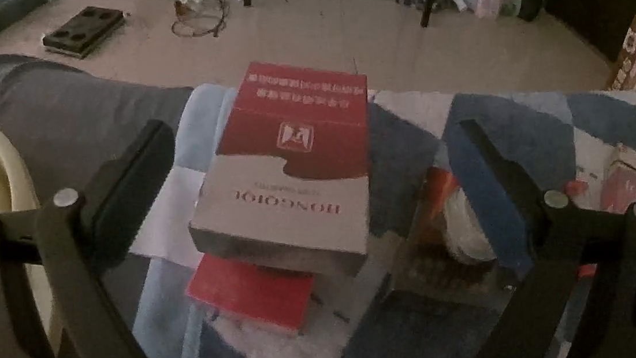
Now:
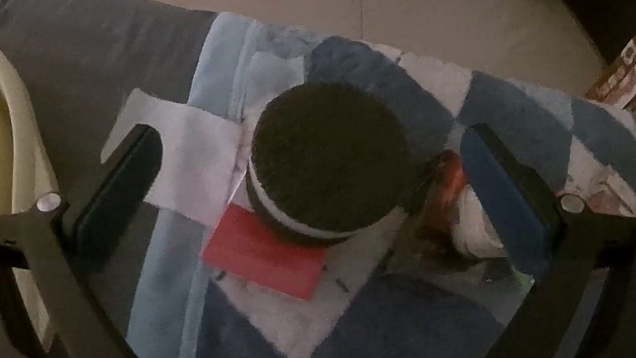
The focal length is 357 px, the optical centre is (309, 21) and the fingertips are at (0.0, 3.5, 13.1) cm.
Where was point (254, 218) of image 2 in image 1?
[240, 258]
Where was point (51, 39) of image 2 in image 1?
[48, 123]
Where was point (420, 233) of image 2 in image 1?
[414, 251]
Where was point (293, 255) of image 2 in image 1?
[280, 288]
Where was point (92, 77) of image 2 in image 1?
[87, 149]
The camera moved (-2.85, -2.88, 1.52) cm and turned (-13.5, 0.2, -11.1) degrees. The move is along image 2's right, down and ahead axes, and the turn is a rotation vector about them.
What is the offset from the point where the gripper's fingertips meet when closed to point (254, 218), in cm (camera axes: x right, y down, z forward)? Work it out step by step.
Match in image 1: (240, 258)
Lens distortion: too large to triangulate
Depth ≈ 16.2 cm
Right of the camera ≈ -2.8 cm
Down from the camera ≈ 10.1 cm
From the fingertips = (right, down, depth) − fingertips = (-2.8, 10.1, 16.2) − (0.0, 3.5, 13.1) = (-2.8, 6.6, 3.1) cm
Between the fingers? no
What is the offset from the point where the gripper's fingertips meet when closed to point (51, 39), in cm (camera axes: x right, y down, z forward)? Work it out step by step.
Match in image 1: (48, 123)
Lens distortion: too large to triangulate
Depth ≈ 22.7 cm
Right of the camera ≈ -20.4 cm
Down from the camera ≈ 1.4 cm
From the fingertips = (right, down, depth) − fingertips = (-20.4, 1.4, 22.7) − (0.0, 3.5, 13.1) = (-20.4, -2.1, 9.6) cm
Between the fingers? no
